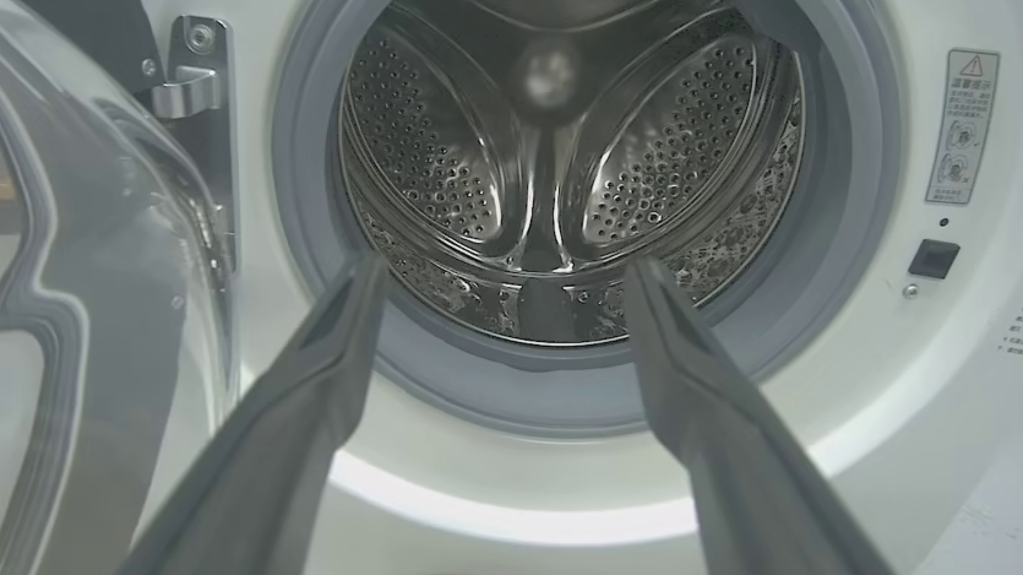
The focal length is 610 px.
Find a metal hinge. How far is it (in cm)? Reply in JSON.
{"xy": [194, 86], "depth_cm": 27.8}
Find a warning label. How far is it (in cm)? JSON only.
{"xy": [972, 64], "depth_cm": 28.8}
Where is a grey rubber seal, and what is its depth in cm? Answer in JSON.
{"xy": [526, 389], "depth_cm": 41.0}
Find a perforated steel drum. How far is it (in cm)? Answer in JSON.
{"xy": [569, 119], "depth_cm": 65.7}
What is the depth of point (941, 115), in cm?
30.0
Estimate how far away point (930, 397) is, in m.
0.354
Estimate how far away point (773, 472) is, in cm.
6.6
